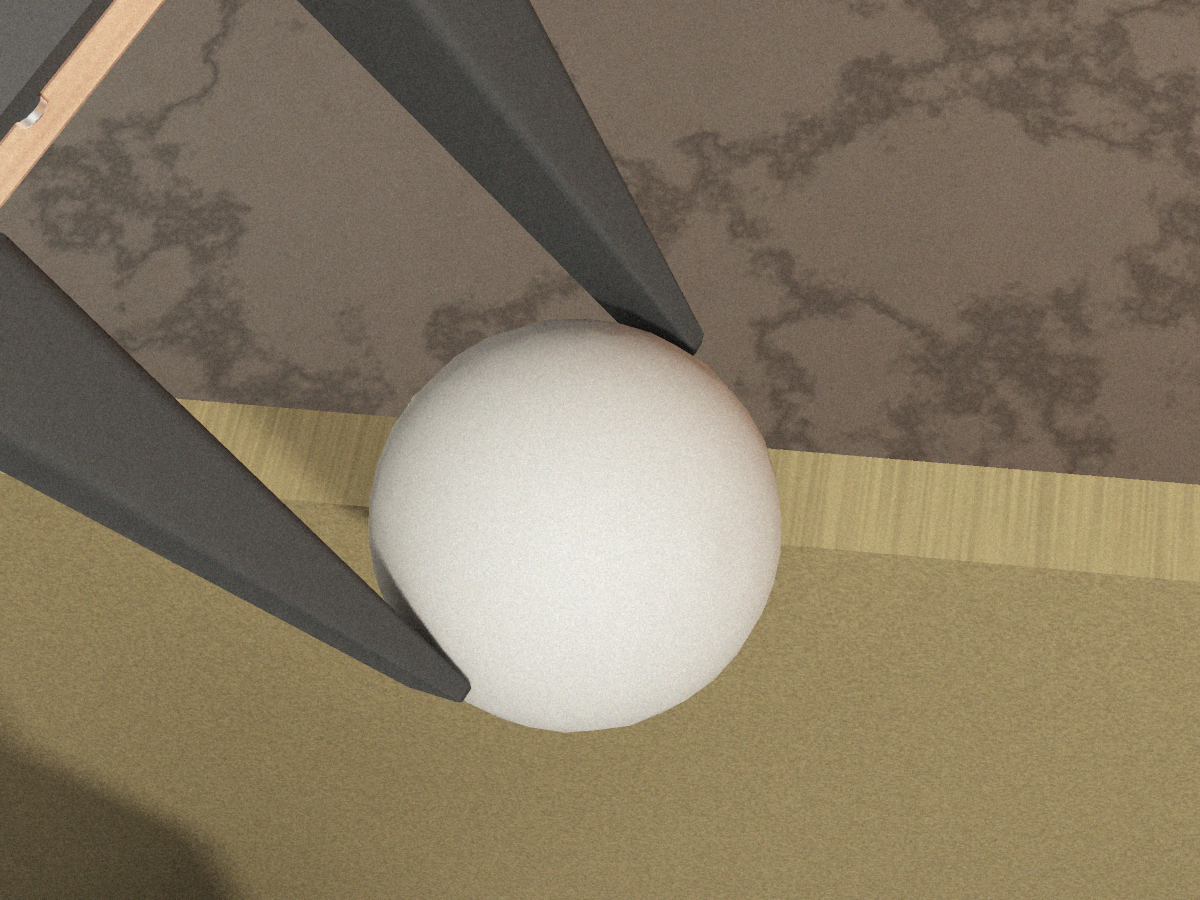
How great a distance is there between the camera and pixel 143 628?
20.99 inches

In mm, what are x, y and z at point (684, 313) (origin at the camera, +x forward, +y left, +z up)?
(421, -14, 22)

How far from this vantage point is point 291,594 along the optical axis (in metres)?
0.377

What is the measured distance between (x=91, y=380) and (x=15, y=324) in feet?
0.046

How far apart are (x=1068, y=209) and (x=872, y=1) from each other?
229 millimetres

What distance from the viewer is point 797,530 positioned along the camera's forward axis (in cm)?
46.5

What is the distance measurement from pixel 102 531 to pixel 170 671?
56 millimetres

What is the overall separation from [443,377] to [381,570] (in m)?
0.032

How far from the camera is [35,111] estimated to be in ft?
1.125

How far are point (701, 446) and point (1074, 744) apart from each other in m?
0.147

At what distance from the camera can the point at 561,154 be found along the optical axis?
397 mm

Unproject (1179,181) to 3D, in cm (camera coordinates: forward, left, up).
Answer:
(172.4, -38.4, 17.8)

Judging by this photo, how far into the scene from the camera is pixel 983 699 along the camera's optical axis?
19.66 inches

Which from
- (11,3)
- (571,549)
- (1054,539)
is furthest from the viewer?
(1054,539)

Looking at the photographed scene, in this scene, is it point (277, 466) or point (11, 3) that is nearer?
point (11, 3)

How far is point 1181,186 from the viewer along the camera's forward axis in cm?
172.2

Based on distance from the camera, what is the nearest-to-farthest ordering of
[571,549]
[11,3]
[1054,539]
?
[11,3] < [571,549] < [1054,539]

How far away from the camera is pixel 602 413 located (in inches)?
15.50

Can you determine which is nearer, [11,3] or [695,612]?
[11,3]

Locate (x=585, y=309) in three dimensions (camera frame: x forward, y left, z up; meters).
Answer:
(1.714, 0.010, 0.092)

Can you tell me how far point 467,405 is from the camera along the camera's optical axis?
400 millimetres

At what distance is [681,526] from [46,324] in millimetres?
103

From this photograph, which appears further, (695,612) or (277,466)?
(277,466)
